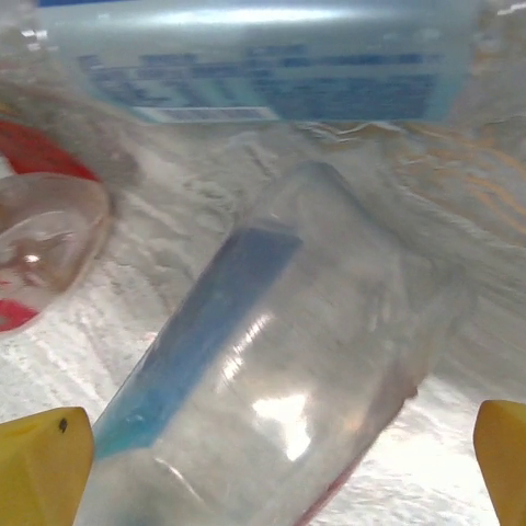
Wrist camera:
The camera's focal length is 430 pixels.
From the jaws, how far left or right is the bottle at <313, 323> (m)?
right: 0.009 m
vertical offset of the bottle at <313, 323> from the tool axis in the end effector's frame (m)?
up: 0.005 m
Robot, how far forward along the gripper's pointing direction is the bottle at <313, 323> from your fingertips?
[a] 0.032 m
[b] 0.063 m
[a]
